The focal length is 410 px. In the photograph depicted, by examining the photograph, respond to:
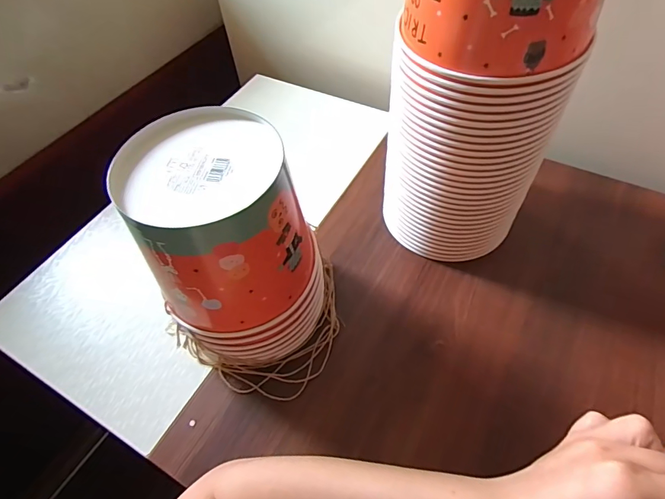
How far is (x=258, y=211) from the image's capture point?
294 mm

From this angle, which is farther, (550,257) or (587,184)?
(587,184)

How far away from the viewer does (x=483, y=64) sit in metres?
0.304

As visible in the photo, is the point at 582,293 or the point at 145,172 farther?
the point at 582,293

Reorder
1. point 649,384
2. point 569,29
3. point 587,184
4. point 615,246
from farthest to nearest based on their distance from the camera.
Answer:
point 587,184, point 615,246, point 649,384, point 569,29

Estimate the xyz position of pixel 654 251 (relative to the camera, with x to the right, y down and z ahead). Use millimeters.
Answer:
(387, 2, 495)

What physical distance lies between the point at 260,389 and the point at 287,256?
15.9 centimetres

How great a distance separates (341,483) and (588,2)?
369 mm

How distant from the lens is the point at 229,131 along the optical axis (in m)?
0.337

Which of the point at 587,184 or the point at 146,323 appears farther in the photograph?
the point at 587,184

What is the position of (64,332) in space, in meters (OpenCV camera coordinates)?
(-0.297, 0.092, 0.456)

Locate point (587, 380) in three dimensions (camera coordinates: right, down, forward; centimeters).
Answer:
(25.6, 13.2, 41.3)

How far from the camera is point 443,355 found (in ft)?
1.433

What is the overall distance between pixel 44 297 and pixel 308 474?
394 millimetres

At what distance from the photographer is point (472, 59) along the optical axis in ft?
0.997

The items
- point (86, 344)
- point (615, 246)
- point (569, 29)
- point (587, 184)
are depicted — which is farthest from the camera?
point (587, 184)

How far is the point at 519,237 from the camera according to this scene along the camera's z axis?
51.2 cm

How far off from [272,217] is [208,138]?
0.092 metres

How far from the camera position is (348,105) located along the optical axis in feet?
2.620

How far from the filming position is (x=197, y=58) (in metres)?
0.891

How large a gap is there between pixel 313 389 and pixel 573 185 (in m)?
0.437

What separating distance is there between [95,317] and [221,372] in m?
0.173

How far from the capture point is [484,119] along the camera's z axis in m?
0.347
